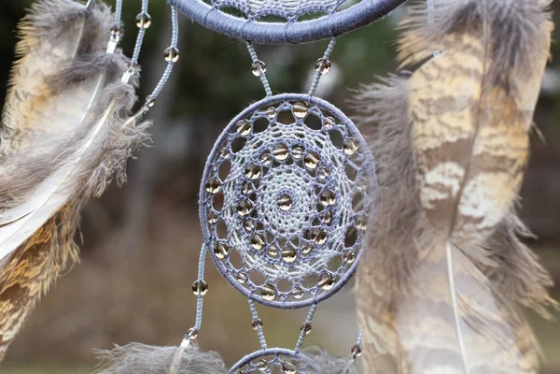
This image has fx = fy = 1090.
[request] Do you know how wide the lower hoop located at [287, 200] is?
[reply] 87 mm
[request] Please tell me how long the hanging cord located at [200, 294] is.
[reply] 43 mm
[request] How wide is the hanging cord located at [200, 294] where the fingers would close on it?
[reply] 3 mm
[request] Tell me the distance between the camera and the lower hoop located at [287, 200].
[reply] 442 mm
